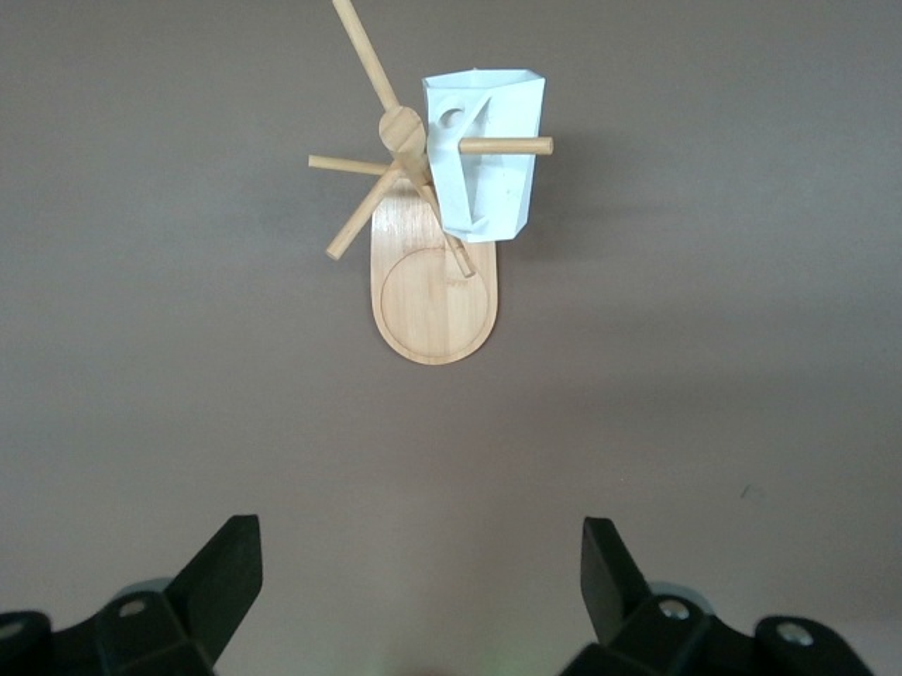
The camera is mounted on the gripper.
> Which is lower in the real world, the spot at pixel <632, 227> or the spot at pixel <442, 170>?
The spot at pixel <632, 227>.
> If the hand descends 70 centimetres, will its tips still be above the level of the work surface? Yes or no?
No.
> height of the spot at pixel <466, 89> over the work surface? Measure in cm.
25.8 centimetres.
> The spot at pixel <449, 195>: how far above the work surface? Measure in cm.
24.8 centimetres.
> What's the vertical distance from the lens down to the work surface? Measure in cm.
60.6 centimetres.
